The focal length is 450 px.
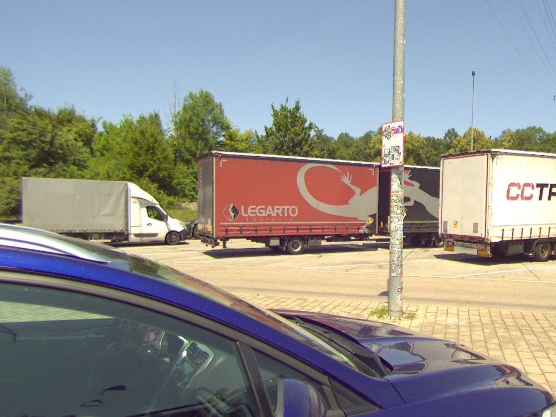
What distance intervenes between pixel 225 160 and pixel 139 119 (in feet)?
80.7

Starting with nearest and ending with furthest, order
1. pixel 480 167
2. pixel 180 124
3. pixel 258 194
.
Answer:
1. pixel 480 167
2. pixel 258 194
3. pixel 180 124

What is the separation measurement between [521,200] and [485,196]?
1.87 meters

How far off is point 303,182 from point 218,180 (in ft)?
11.9

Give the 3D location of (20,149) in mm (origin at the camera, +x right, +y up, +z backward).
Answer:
(-20055, 4427, -38663)

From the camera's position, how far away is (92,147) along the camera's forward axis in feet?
151

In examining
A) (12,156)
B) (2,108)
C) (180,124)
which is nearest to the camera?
(12,156)

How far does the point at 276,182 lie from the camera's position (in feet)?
61.8

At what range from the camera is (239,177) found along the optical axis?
716 inches

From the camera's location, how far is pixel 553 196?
53.8 ft

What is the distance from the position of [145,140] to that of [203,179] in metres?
22.8

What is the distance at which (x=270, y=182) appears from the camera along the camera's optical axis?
61.4 ft

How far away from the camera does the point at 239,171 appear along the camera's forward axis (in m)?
18.1

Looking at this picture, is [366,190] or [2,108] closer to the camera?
[366,190]

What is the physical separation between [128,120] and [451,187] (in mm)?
38556

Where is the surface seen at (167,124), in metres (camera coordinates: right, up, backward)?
(-11.01, 8.22, -47.97)

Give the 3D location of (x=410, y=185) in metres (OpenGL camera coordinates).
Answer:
(6.54, 1.09, -21.52)

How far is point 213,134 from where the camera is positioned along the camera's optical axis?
141 feet

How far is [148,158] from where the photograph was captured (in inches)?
1498

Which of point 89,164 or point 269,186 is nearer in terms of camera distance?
point 269,186

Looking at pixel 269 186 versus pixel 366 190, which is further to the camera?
pixel 366 190

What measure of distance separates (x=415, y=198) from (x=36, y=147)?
104 feet

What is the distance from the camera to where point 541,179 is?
16.1m
